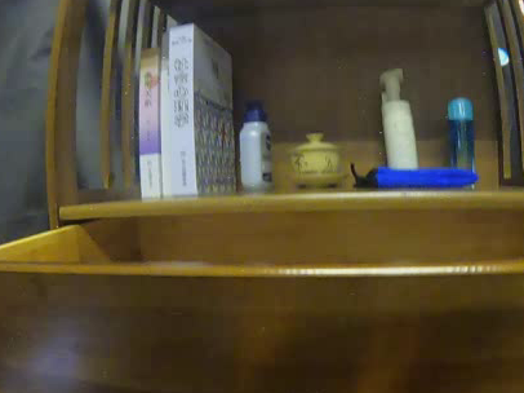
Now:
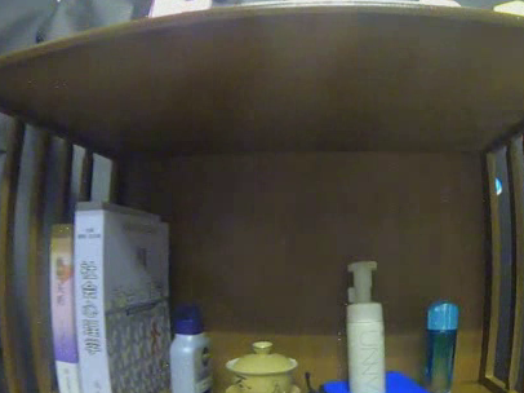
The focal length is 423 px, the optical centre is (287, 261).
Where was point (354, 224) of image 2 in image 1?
[382, 58]
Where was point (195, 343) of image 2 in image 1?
[260, 129]
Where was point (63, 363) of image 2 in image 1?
[147, 156]
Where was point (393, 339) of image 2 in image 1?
[422, 138]
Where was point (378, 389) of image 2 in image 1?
[413, 165]
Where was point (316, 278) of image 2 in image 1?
[355, 99]
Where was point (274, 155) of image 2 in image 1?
[313, 12]
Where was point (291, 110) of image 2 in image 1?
out of view
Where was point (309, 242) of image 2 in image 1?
[346, 72]
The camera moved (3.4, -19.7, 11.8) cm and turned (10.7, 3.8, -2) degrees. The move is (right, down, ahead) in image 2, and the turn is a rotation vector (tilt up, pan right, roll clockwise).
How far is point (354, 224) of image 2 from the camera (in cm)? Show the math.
In image 1: (382, 58)
Lens distortion: too large to triangulate
Estimated depth ≈ 55.9 cm
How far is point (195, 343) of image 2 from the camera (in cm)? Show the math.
In image 1: (260, 129)
Lens distortion: too large to triangulate
Estimated depth ≈ 44.0 cm
